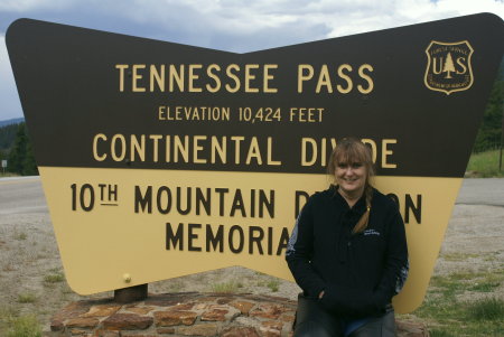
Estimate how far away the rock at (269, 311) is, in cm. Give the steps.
Edges: (250, 311), (284, 311)
Real size ≈ 22.7 cm
Size in pixels = 284 − 250 = 34 px
Focal length ≈ 510 px
Distance from the camera = focal length × real size / size in pixels = 510 × 22.7 / 34 = 340.5 cm
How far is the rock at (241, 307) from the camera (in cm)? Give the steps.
Edges: (229, 304), (254, 304)
Real size ≈ 17.2 cm
Size in pixels = 254 − 229 = 25 px
Distance from the camera = focal length × real size / size in pixels = 510 × 17.2 / 25 = 350.9 cm
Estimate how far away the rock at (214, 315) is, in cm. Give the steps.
Edges: (202, 313), (227, 313)
Real size ≈ 16.5 cm
Size in pixels = 227 − 202 = 25 px
Distance from the camera = focal length × real size / size in pixels = 510 × 16.5 / 25 = 336.6 cm
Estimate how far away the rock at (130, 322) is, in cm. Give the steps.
Edges: (102, 321), (153, 321)
Real size ≈ 33.7 cm
Size in pixels = 153 − 102 = 51 px
Distance from the camera = focal length × real size / size in pixels = 510 × 33.7 / 51 = 337.0 cm
